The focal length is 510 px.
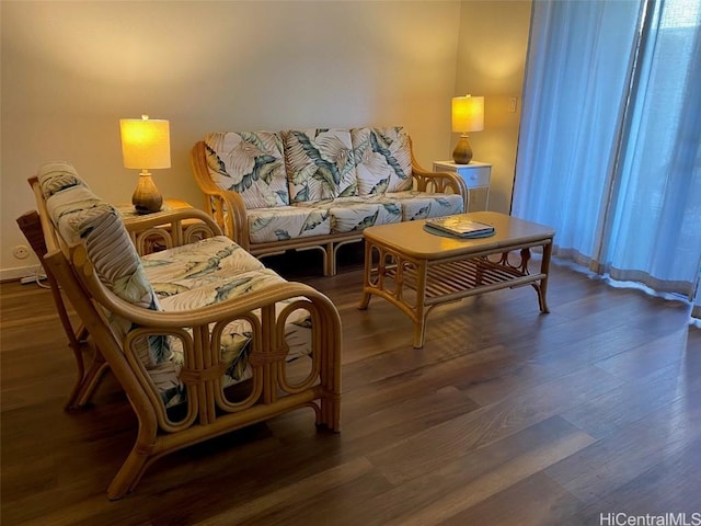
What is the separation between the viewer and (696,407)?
6.72 feet

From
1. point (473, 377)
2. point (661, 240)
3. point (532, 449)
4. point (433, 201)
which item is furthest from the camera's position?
point (433, 201)

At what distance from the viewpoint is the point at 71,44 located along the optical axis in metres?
3.09

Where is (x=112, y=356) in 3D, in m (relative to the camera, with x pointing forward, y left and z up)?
(1.37, 0.64, -0.25)

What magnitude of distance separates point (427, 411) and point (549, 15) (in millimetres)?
3100

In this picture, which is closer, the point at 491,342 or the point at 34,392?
the point at 34,392

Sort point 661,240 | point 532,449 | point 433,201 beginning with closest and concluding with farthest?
point 532,449
point 661,240
point 433,201

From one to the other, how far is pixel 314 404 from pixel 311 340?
25cm

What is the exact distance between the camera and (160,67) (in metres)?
3.38

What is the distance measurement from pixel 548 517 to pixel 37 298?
287 centimetres

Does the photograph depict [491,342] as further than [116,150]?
No

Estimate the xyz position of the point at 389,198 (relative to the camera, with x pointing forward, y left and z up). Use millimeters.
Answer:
(3781, -288, 474)

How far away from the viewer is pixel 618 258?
337 cm

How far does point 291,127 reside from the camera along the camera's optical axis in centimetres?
396

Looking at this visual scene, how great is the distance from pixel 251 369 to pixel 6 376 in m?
1.23

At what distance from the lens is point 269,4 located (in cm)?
361

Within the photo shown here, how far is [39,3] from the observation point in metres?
2.95

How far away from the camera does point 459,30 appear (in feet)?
14.9

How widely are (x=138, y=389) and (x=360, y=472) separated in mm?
736

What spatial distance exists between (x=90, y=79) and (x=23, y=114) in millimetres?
441

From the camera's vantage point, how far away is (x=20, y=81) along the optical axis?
2998 mm

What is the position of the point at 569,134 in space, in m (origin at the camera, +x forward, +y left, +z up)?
(3.65, -1.56, 0.92)

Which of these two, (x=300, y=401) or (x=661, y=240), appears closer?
(x=300, y=401)
